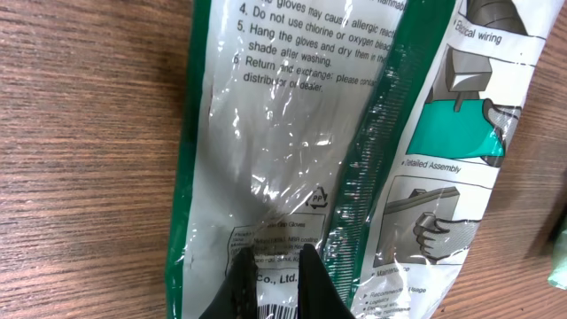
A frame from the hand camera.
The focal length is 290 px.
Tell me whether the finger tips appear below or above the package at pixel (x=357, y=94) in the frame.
Below.

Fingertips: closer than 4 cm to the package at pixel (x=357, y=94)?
No.

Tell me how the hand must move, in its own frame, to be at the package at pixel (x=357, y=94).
2.3 cm to the right / 5.2 cm up / 1.7 cm forward.

